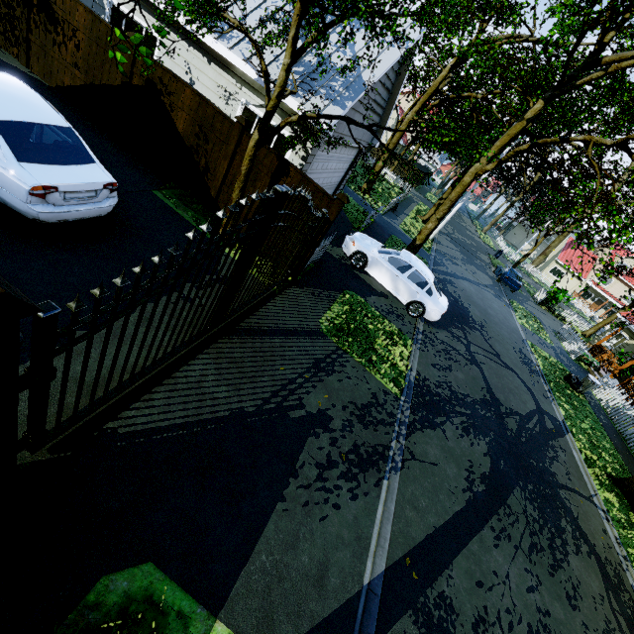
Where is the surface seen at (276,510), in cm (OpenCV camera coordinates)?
(-55, 264, 432)

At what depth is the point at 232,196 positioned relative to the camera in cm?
758

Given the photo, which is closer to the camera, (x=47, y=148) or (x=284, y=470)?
(x=284, y=470)

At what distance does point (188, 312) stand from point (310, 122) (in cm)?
578

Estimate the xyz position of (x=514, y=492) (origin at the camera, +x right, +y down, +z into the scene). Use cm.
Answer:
(471, 419, 755)

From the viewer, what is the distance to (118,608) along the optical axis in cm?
295

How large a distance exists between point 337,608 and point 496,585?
11.0 feet

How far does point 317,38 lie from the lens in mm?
5012

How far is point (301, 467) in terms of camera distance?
16.4 feet

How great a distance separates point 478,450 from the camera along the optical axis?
8.02 metres

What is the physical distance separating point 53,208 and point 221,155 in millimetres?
4205

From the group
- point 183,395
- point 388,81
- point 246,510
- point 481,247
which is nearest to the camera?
point 246,510

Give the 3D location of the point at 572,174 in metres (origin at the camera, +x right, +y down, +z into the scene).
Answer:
(10.01, -5.58, 12.44)

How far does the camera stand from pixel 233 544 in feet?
12.4

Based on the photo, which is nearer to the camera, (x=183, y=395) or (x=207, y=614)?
(x=207, y=614)

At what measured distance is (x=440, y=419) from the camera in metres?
8.08

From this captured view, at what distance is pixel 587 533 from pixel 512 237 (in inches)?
2711

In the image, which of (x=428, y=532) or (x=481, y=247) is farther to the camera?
(x=481, y=247)

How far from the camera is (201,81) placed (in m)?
9.26

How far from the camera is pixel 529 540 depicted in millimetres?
6664

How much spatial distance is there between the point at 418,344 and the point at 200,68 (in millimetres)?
10578

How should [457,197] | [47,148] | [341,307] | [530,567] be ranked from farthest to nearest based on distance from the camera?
[457,197], [341,307], [530,567], [47,148]

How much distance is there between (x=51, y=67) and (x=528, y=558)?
16572mm
